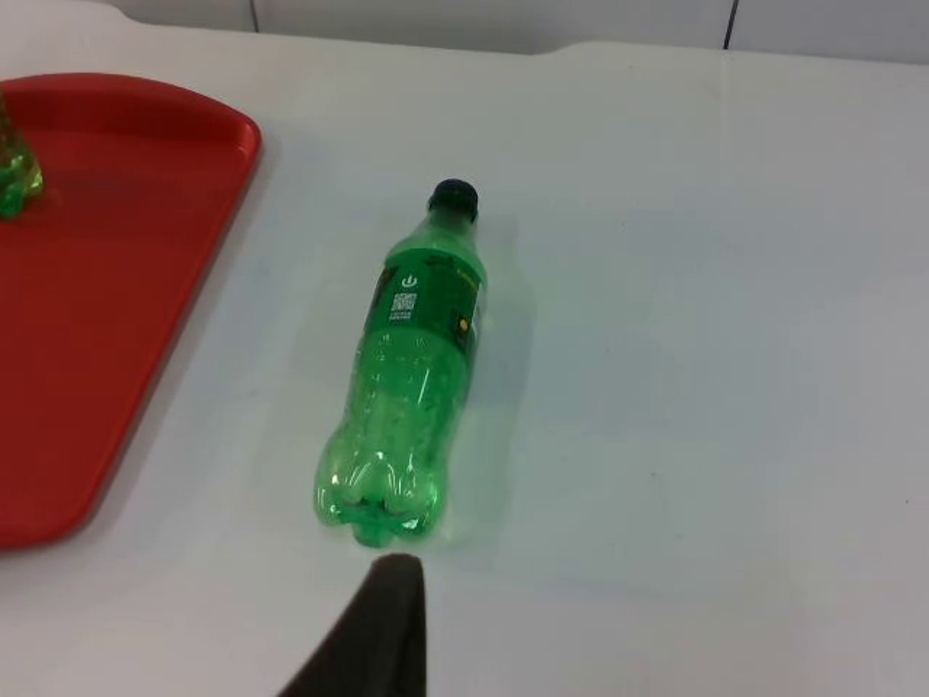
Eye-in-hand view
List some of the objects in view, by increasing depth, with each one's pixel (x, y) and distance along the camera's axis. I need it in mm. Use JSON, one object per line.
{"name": "green plastic bottle", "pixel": [382, 474], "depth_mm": 411}
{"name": "red tray", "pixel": [100, 273], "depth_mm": 562}

